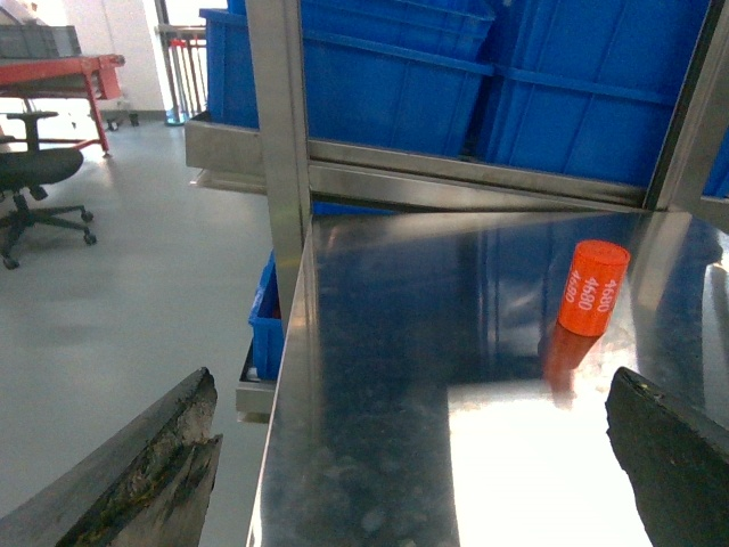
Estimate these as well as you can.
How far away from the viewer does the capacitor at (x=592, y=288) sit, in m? 0.43m
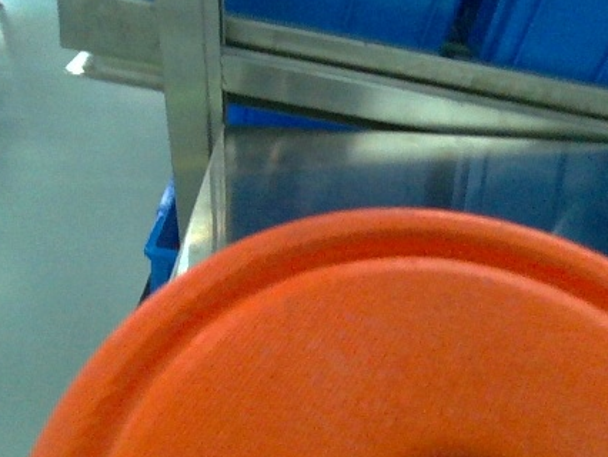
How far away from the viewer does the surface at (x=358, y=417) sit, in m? 0.08m
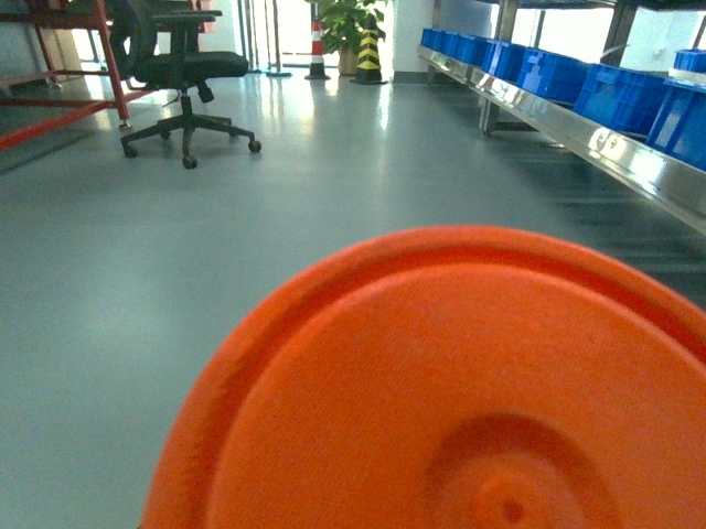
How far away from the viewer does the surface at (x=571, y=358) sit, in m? 0.10m
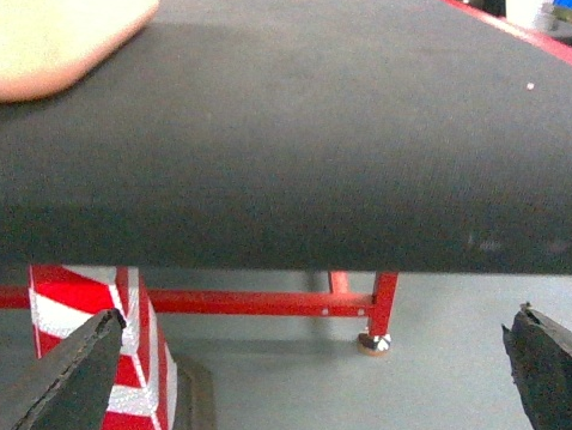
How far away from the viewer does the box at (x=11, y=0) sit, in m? 0.23m
